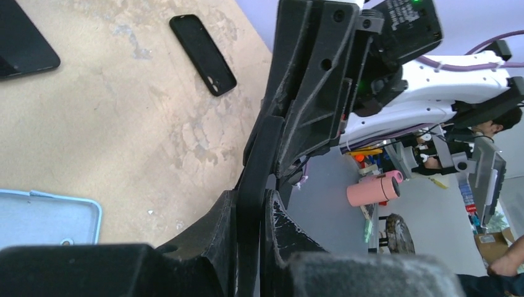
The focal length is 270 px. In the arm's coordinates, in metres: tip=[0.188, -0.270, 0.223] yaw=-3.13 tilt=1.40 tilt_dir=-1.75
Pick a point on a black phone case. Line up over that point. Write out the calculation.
Black phone case: at (199, 46)
Where the gripper would land: (106, 239)
Error right in the image: about 0.065 m
Error up in the image: about 0.342 m
Image right, in the arm's axes = (cos(yaw), sin(yaw)) = (cos(-3.13), sin(-3.13)) = (-1.000, -0.012)
Image up, in the arm's axes = (-sin(yaw), cos(yaw)) = (0.012, -1.000)
Move = error right * image right + error up * image up = 0.065 * (-1.000, -0.012) + 0.342 * (0.012, -1.000) = (-0.061, -0.343) m
Goal = tip + move = (0.188, -0.270) + (-0.061, -0.343) = (0.127, -0.613) m
Length of the move = sqrt((-0.061)^2 + (-0.343)^2) = 0.348 m
Already lined up (within 0.02 m)? 0.348 >= 0.02, so no
